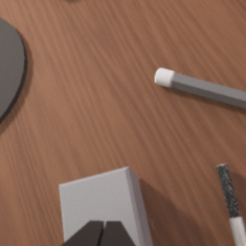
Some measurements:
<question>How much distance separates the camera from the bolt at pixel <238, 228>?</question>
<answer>From the lens, the bolt at pixel <238, 228> is about 128 millimetres away.</answer>
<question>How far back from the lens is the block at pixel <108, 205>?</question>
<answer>The range from the camera to the block at pixel <108, 205> is 126 millimetres.</answer>
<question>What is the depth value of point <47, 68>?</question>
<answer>The camera is separated from point <47, 68> by 185 millimetres.</answer>
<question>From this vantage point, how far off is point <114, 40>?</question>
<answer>Point <114, 40> appears at a camera distance of 181 millimetres.</answer>
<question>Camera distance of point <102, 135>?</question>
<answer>Point <102, 135> lies at roughly 163 millimetres from the camera.</answer>
